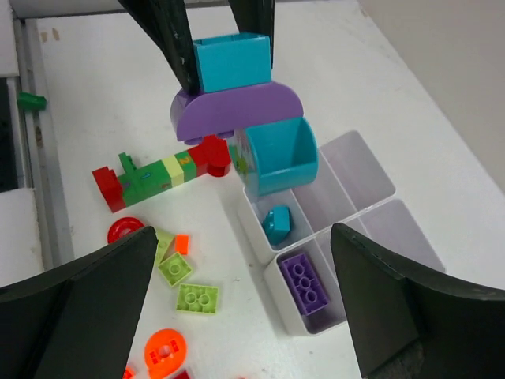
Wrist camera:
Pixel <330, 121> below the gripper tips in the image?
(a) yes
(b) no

b

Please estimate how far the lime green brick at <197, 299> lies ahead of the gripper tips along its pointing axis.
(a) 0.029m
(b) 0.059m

b

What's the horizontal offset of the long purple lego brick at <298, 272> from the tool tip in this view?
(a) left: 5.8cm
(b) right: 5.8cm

b

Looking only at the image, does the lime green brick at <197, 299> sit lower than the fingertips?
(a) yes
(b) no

a

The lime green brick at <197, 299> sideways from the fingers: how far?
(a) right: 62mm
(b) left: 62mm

b

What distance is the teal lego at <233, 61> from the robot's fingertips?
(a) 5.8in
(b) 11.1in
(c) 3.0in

c

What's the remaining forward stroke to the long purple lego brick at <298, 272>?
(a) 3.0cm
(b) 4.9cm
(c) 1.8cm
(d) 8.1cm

d

